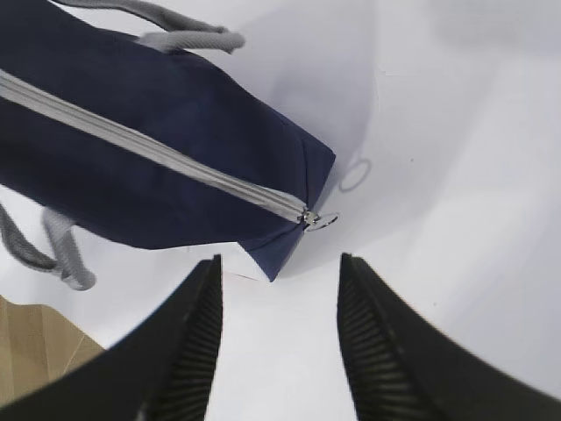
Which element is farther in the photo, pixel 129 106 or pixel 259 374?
pixel 259 374

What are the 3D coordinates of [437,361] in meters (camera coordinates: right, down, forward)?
(0.025, 0.027, 0.071)

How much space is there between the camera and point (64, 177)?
21.0 cm

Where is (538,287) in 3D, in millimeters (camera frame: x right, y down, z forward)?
(197, 71, 333)

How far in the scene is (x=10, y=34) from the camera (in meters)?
0.19

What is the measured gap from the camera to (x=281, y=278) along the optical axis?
1.291 ft

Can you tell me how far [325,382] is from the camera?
1.199ft

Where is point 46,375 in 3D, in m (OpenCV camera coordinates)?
(-0.722, 0.555, 1.328)

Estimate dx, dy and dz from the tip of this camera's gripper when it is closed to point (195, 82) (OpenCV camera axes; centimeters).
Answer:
(-4.1, -8.0, 9.0)

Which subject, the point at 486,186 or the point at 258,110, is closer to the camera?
the point at 258,110

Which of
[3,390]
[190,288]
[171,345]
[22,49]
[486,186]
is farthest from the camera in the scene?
[3,390]

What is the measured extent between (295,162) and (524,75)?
22.8cm

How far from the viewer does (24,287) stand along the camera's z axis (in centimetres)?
46.7

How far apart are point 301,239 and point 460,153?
0.16m

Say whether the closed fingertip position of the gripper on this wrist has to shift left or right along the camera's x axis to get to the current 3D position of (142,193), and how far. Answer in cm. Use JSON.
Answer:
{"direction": "left", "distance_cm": 7.1}

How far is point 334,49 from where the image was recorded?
0.42 meters

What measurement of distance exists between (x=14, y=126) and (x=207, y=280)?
15.2 cm

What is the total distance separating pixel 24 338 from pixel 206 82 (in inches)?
58.70

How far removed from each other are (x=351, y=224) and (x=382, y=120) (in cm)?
9.9

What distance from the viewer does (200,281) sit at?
10.0 centimetres

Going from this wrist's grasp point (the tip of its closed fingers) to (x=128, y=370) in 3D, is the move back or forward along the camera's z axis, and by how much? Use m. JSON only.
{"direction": "back", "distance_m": 0.053}

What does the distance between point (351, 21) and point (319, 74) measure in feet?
0.19

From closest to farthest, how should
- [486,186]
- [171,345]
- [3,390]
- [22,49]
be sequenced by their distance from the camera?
1. [171,345]
2. [22,49]
3. [486,186]
4. [3,390]

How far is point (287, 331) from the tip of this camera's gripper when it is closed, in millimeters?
279

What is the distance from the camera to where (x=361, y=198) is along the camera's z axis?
0.39 m

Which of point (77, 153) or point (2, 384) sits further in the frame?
point (2, 384)

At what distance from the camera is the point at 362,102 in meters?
0.40
